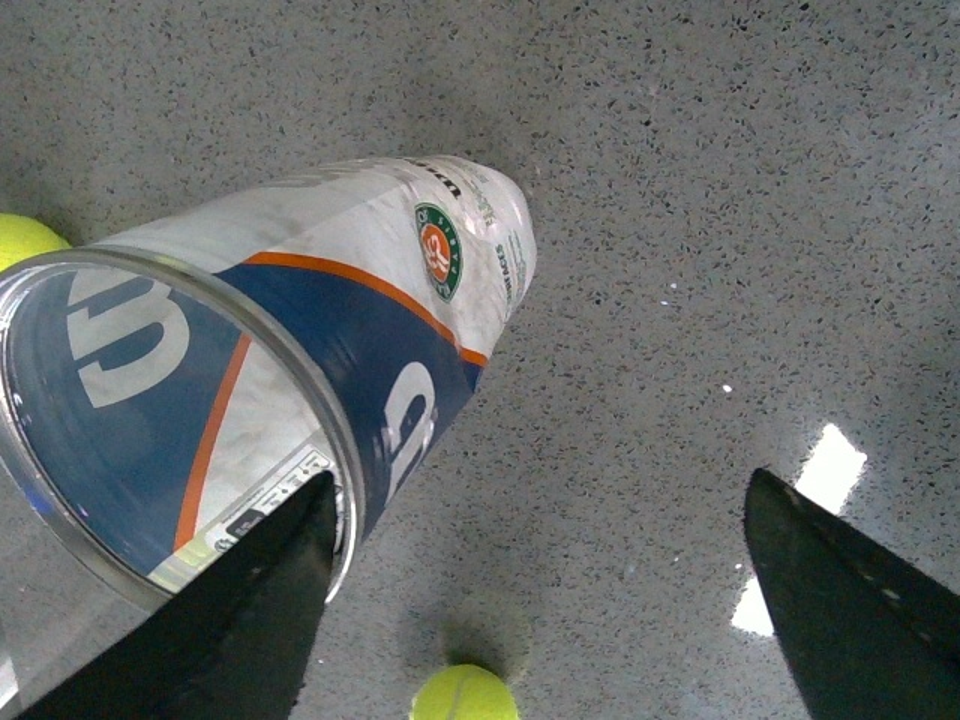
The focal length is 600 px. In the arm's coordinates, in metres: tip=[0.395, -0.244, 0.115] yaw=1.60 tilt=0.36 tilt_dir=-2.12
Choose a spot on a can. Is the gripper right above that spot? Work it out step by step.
Can: at (300, 360)
Going straight down, the gripper lands at: (621, 287)
Offset right in the image ≈ -0.035 m
Offset up in the image ≈ 0.023 m (measured parallel to the ground, though from here the point appears below the landing spot)
Image right, in the arm's axes = (cos(yaw), sin(yaw)) = (cos(1.60), sin(1.60)) = (-0.029, 1.000)
Image up, in the arm's axes = (-sin(yaw), cos(yaw)) = (-1.000, -0.029)
Move = offset right × image right + offset up × image up = -0.035 × (-0.029, 1.000) + 0.023 × (-1.000, -0.029) = (-0.022, -0.036) m
Goal = tip + move = (0.395, -0.244) + (-0.022, -0.036) = (0.373, -0.280) m
Distance to move = √((-0.022)² + (-0.036)²) = 0.042 m
Lined up (within 0.02 m)? 0.042 ≥ 0.02, so no
